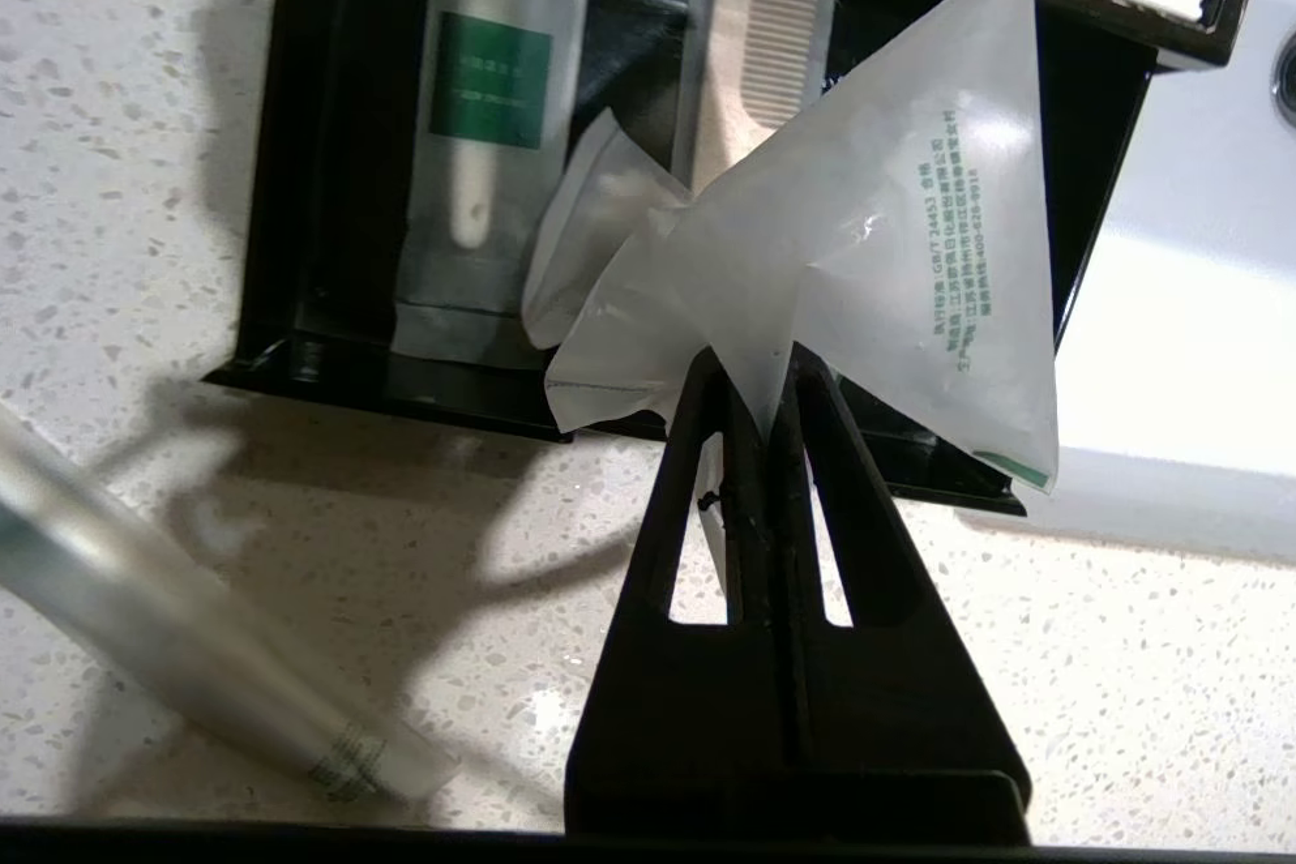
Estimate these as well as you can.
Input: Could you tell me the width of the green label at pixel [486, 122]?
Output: 0.026 metres
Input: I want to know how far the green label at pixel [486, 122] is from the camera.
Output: 0.213 metres
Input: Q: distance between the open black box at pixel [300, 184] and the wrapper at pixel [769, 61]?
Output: 0.125 metres
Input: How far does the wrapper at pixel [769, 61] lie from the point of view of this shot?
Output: 0.228 metres
